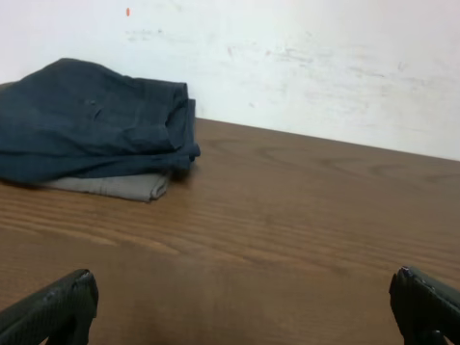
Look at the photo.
1. The navy garment near (83, 121) — how far ahead of the fingertips along the approach axis? I need it in centimeters. Number only.
33.6
2. Tell me whether the navy garment near (83, 121) sits left of the fingers.
yes
